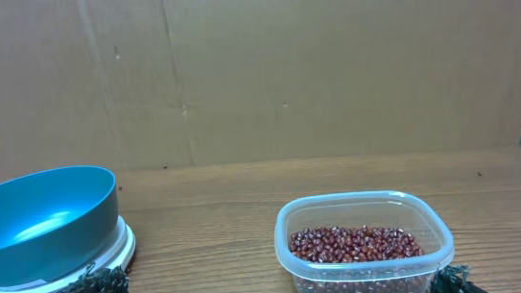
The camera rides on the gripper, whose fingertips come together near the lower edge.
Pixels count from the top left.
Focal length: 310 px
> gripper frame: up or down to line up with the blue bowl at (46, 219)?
down
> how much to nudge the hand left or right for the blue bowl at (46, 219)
left by 299 millimeters
